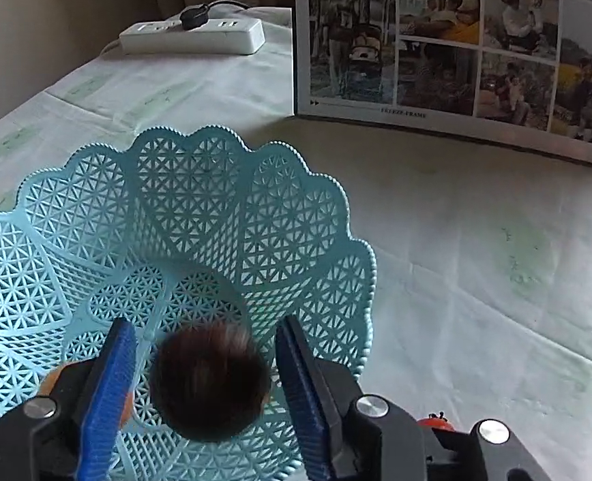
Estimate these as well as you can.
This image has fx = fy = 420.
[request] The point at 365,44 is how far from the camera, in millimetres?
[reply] Its depth is about 290 mm.
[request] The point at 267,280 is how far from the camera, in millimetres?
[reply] Its depth is about 215 mm.
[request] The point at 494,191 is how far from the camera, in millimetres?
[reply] Its depth is about 267 mm.
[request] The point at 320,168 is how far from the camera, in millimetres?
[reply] Its depth is about 290 mm.
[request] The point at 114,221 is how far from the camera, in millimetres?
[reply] Its depth is about 238 mm.
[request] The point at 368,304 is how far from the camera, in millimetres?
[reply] Its depth is about 153 mm.
